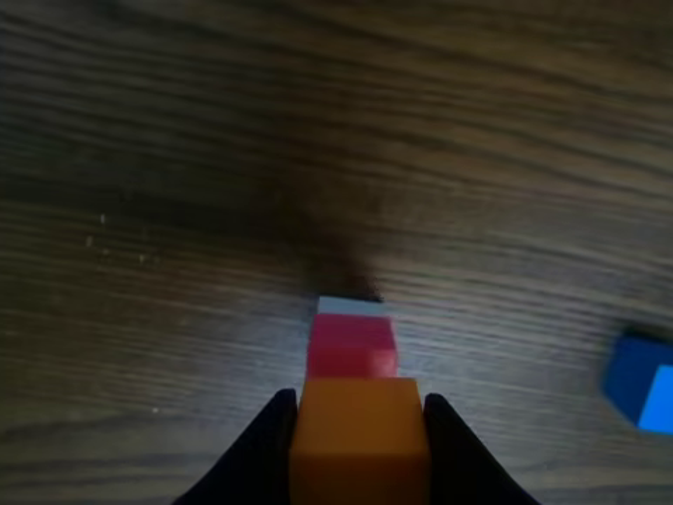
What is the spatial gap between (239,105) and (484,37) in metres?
0.090

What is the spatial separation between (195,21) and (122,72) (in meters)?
0.032

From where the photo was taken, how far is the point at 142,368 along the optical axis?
0.614ft

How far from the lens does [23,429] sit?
194 mm

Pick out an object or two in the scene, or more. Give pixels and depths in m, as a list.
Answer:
- red cube (352, 348): 0.128 m
- blue cube (663, 387): 0.156 m
- orange cube (359, 438): 0.083 m

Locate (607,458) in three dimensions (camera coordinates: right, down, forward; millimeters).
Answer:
(118, 90, 192)

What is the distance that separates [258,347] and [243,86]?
0.327ft

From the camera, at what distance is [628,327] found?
179 mm

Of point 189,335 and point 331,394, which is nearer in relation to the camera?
point 331,394

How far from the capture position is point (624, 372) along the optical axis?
0.172 m

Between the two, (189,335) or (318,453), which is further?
(189,335)

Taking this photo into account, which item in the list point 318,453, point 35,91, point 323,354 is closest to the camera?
point 318,453

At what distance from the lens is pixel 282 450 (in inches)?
3.19

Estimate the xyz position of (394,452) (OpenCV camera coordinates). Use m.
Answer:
(0.010, 0.036, 0.080)

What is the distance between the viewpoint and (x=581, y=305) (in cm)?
17.7

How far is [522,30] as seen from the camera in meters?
0.157

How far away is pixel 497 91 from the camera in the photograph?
161 mm

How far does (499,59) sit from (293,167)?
0.273ft
